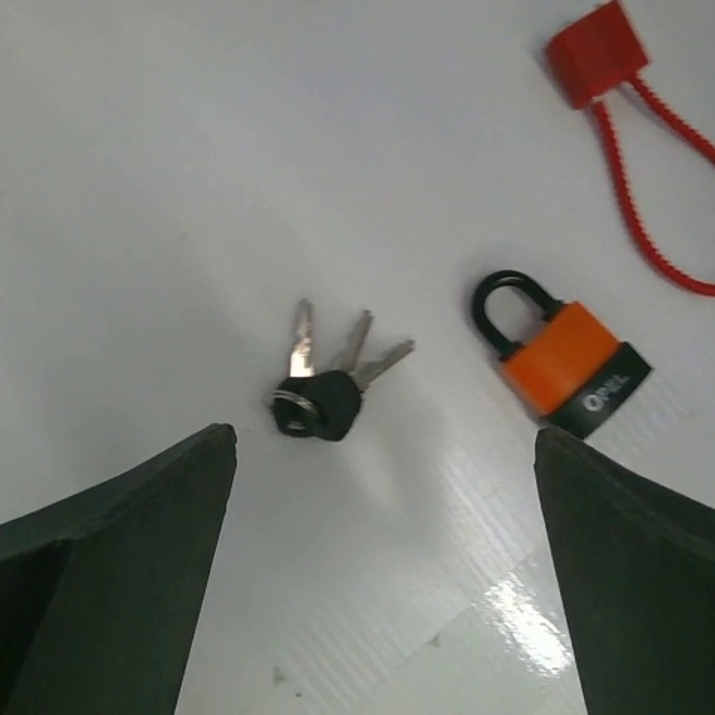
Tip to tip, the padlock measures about 7 cm.
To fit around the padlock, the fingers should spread 4 cm.
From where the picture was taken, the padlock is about 22 cm away.
